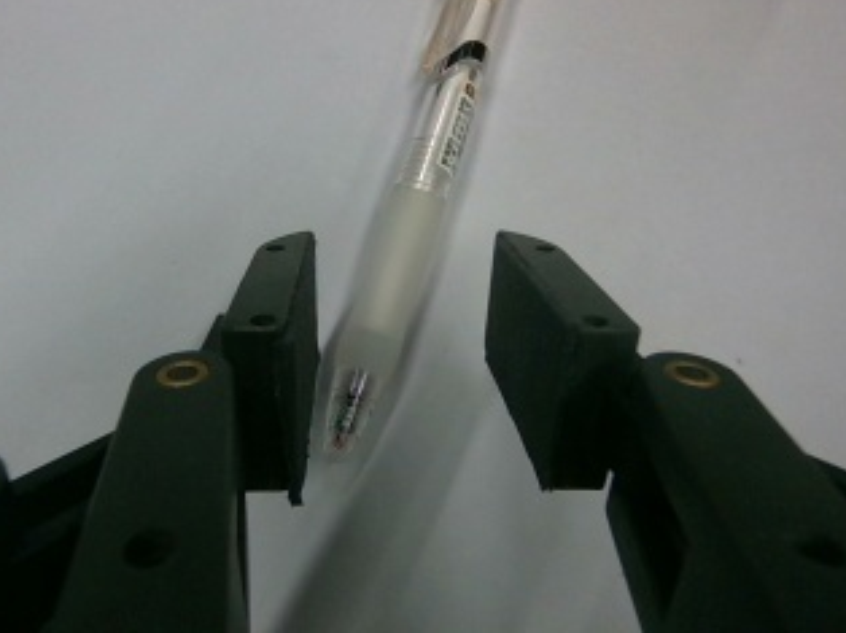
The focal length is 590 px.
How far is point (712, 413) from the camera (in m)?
0.064
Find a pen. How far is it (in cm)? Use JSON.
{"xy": [405, 235], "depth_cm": 12.4}
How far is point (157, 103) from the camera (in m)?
0.136
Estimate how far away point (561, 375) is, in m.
0.074
